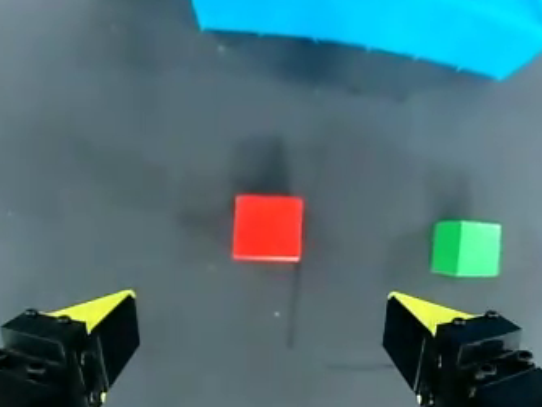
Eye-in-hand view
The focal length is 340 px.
(1) Seen from the camera, is the motion left or right when the hand shifts sideways from where the red cube seen at (270,221) is to where the green cube seen at (464,252) is? Answer in JSON.
Solution: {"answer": "right"}
(2) If sunlight bounced off a mirror at the green cube seen at (464,252) and landed on the red cube seen at (270,221), which way in the frame would the reflected light travel, right or left? Answer in JSON.
Solution: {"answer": "left"}
